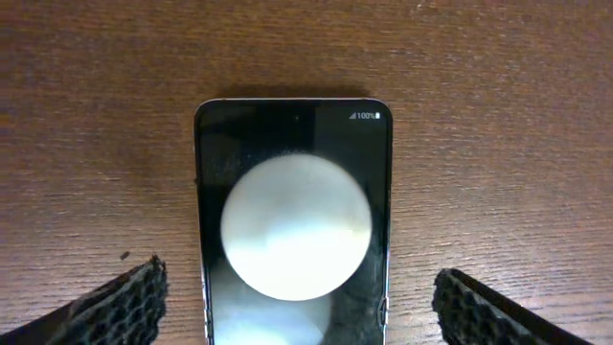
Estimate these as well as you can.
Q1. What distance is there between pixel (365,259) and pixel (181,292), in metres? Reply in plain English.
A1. Straight-line distance, pixel (365,259) to pixel (181,292): 0.074 m.

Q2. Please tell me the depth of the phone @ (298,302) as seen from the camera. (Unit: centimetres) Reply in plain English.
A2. The phone @ (298,302) lies at roughly 12.2 cm from the camera.

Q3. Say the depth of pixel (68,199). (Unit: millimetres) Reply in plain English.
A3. The camera is separated from pixel (68,199) by 114 mm.

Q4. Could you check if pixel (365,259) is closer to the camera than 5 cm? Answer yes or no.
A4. no

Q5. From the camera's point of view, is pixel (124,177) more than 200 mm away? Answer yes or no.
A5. no

